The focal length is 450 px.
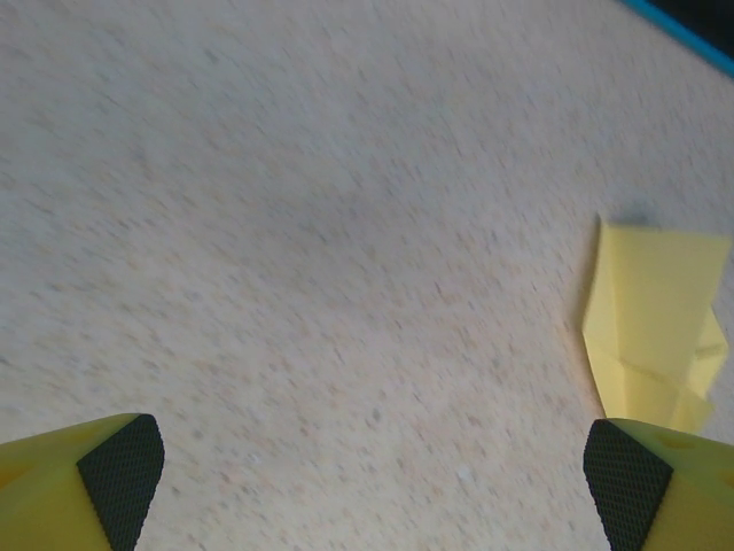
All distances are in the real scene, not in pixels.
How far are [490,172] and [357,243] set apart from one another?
0.11 meters

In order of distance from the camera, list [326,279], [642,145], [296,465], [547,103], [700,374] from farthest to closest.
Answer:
1. [642,145]
2. [547,103]
3. [700,374]
4. [326,279]
5. [296,465]

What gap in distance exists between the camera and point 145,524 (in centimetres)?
20.8

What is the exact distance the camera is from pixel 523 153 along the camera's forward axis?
0.33 metres

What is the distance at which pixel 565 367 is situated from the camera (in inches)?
11.73

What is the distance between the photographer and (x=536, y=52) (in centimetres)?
35.1

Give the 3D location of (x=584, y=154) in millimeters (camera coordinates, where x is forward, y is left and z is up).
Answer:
(344, -168, 93)

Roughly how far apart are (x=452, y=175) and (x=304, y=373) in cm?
16.3

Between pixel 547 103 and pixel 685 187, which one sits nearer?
pixel 547 103

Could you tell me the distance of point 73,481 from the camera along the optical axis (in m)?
0.07

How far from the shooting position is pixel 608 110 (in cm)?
36.2

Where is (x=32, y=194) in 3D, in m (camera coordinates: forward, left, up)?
(0.223, 0.169, 0.041)

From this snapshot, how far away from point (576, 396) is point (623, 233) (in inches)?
4.78

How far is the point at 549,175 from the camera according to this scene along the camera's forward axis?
1.077 feet

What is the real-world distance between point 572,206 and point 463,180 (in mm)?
91

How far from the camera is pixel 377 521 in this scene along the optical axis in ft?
0.79

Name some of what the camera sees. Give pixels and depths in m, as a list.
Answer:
- paper plane (654, 333): 0.298 m

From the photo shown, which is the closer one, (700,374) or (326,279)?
(326,279)
